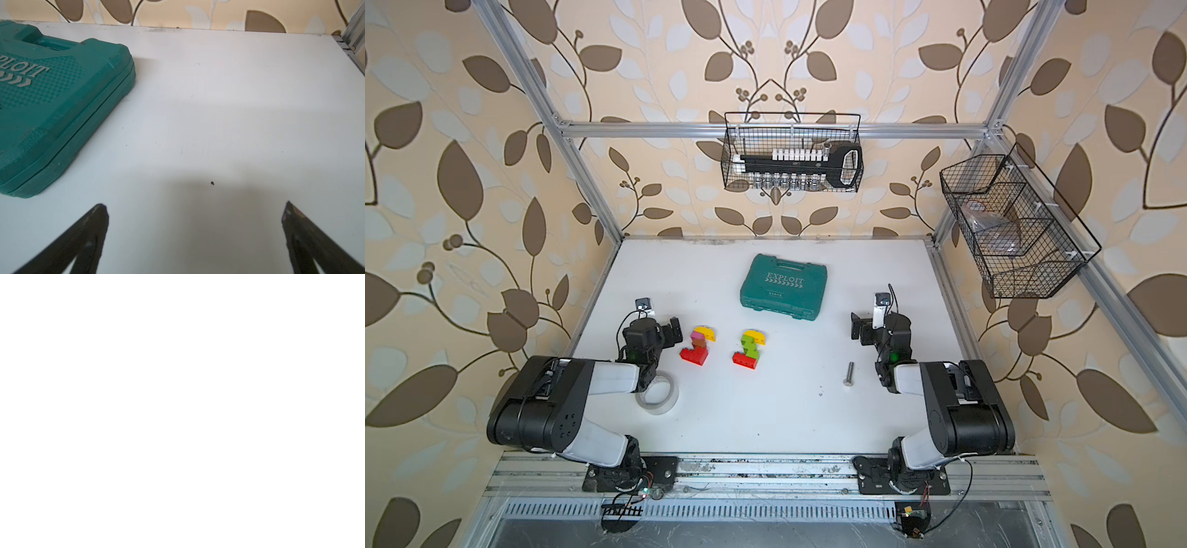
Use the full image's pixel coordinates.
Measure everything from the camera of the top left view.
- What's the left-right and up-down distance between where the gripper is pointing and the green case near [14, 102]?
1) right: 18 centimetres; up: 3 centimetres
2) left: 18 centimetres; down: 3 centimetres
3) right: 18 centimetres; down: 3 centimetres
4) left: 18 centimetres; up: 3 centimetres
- 4
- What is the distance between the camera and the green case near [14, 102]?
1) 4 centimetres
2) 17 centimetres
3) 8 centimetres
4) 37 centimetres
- 2
